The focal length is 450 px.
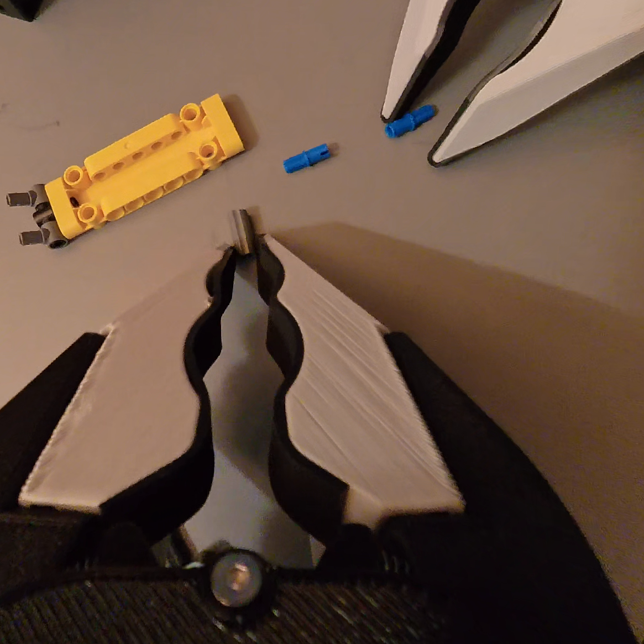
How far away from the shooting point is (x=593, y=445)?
0.144m

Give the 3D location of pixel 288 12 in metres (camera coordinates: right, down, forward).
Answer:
(-0.014, -0.116, 0.160)

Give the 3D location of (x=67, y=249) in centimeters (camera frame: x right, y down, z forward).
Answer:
(-9.6, -2.8, 15.1)

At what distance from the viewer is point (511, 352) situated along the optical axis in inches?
5.79

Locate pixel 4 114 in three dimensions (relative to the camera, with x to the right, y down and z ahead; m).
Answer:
(-0.130, -0.085, 0.157)

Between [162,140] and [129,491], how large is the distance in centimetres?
12.9

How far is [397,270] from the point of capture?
15.0cm

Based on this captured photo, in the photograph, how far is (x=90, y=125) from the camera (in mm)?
156

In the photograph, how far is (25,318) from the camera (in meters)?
0.148

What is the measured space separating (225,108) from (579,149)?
0.117 m

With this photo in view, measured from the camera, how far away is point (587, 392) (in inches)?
5.74

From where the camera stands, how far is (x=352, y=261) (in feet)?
0.494

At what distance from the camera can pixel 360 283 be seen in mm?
150

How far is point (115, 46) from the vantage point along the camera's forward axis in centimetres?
15.9
